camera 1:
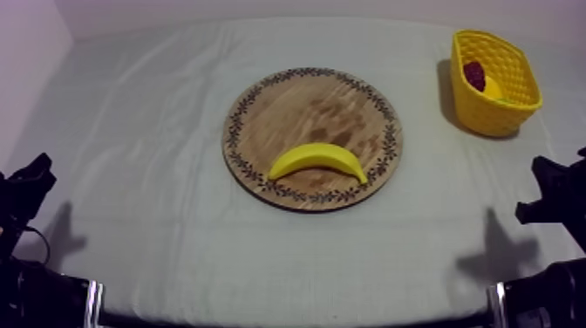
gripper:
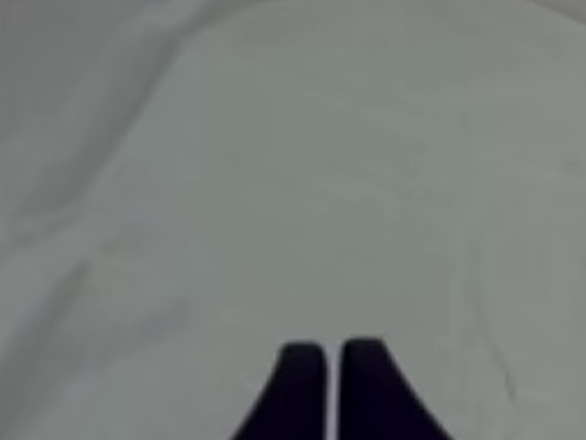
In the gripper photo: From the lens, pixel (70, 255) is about 358mm away.
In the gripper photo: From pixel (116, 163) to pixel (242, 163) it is 60mm.
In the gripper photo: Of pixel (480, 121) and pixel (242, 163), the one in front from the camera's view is pixel (242, 163).
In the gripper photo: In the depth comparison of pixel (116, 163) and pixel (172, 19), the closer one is pixel (116, 163).
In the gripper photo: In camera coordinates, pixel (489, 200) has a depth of 450mm.
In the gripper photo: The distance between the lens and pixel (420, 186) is 444mm.
